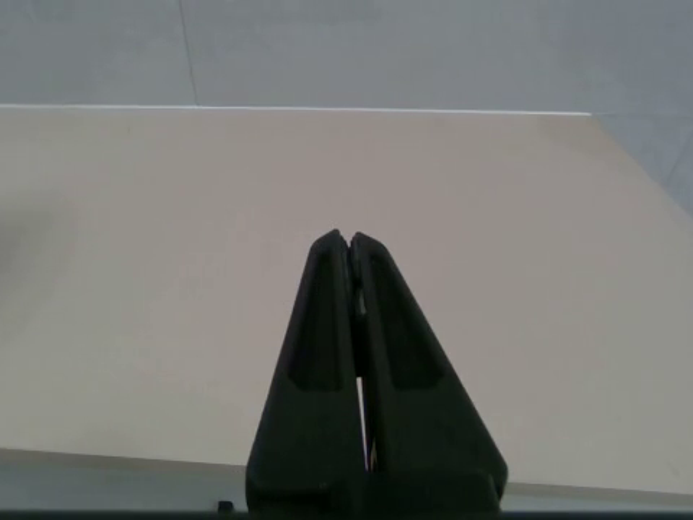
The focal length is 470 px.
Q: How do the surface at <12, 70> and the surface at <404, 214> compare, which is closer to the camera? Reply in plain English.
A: The surface at <404, 214> is nearer.
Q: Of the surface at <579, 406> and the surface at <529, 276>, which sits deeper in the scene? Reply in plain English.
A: The surface at <529, 276> is more distant.
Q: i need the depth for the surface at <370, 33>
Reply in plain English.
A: It's roughly 65.2 cm from the lens.
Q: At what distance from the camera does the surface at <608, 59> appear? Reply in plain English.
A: Close to 66.6 cm.
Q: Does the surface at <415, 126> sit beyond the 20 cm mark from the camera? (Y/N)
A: Y
